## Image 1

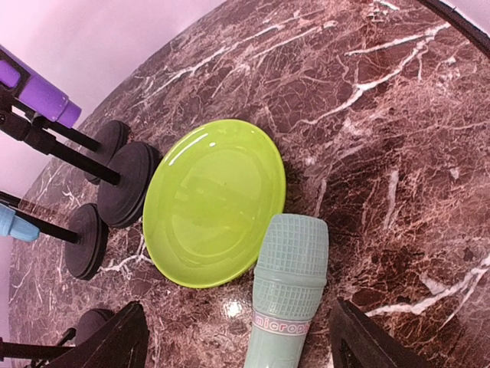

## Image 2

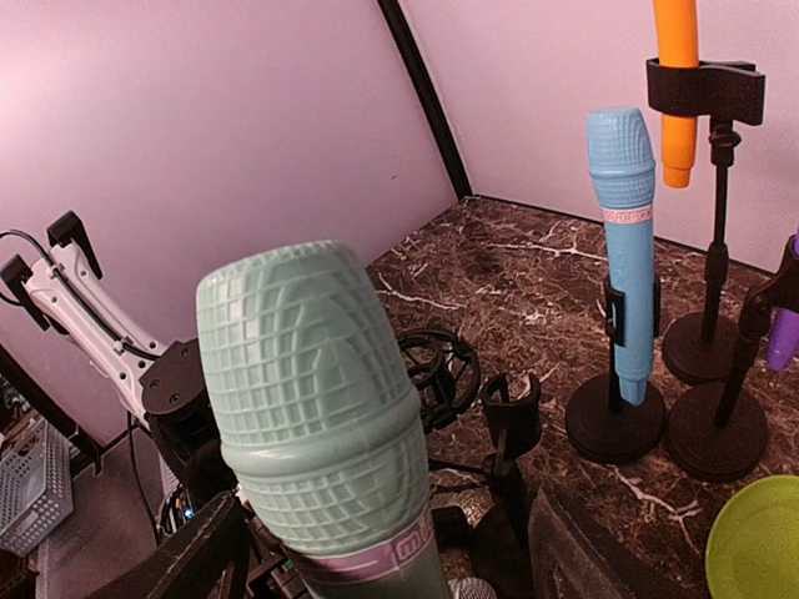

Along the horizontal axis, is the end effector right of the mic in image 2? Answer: No
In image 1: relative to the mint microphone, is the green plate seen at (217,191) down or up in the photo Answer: Up
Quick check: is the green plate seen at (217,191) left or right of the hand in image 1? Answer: Left
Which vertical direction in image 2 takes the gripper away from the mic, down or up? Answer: Down
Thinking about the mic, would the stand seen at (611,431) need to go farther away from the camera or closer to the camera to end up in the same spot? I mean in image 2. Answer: Closer
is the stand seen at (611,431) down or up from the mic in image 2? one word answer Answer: Down
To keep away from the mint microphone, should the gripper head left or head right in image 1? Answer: Left
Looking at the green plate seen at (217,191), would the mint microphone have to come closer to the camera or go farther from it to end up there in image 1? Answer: Farther
